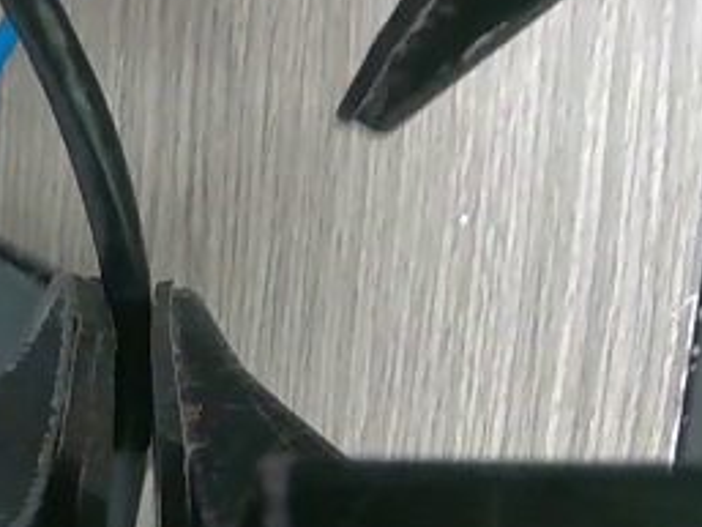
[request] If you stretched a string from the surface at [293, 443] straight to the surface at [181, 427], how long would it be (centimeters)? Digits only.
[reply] 1.0
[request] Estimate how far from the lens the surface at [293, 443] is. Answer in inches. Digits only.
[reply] 3.6
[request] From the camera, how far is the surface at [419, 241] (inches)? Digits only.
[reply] 10.9
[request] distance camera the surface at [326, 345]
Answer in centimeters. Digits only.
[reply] 28.0
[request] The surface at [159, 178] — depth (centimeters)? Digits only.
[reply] 27.1
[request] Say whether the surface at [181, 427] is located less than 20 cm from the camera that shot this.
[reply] Yes.
